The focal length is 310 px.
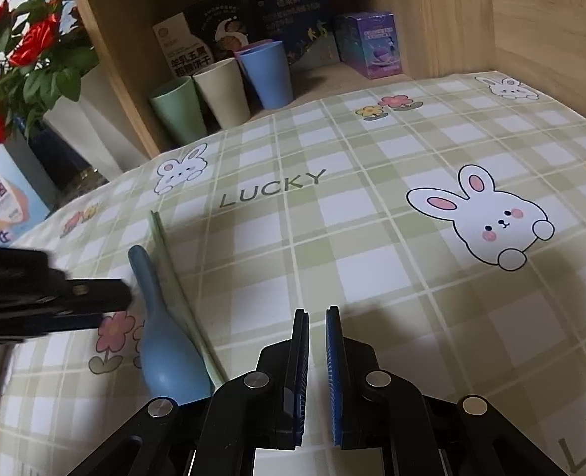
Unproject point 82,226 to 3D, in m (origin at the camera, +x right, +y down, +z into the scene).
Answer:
(-0.282, -0.017, 0.341)

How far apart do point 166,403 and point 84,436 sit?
0.15m

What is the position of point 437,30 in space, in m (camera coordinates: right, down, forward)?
(0.193, -0.292, 0.320)

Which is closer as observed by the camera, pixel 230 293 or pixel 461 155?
pixel 230 293

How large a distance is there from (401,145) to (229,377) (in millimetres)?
221

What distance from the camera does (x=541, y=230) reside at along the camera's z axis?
14.3cm

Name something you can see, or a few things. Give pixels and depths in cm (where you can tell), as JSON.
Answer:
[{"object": "blue spoon", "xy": [163, 330], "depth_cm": 15.6}, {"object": "blue-white box", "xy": [3, 195]}, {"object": "tablecloth", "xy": [469, 315], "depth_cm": 12.7}]

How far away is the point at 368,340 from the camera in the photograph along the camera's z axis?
0.14m

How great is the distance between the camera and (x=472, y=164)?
20.3cm

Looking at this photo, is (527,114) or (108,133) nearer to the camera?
(527,114)

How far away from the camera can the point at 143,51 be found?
1.286 feet

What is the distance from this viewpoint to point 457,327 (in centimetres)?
12.5

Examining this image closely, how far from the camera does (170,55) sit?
479 mm

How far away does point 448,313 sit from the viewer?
0.433 ft

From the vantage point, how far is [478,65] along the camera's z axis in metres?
0.35

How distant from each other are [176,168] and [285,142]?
5.54 inches

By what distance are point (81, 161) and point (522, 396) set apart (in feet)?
2.80

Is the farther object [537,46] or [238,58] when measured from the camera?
[238,58]
